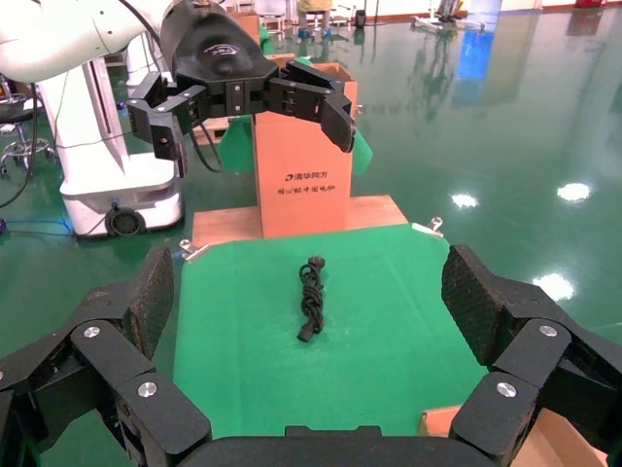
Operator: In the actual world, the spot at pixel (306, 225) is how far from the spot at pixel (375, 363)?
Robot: That's roughly 83.8 centimetres.
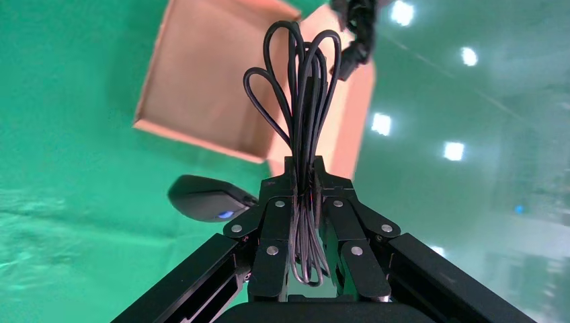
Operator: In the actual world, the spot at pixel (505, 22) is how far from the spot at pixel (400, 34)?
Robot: That's roughly 52.0 centimetres.
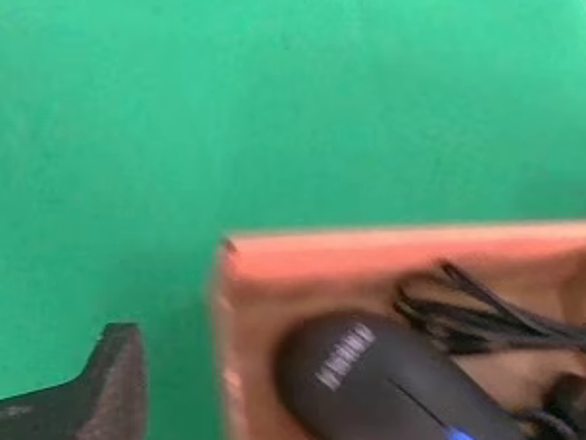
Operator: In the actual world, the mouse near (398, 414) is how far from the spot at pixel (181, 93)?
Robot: That's roughly 18.9 centimetres.
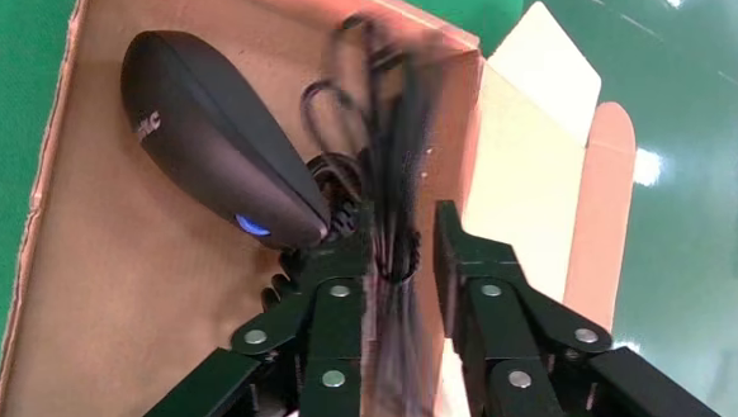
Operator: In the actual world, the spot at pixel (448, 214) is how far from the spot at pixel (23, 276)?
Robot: That's roughly 16.7 centimetres.
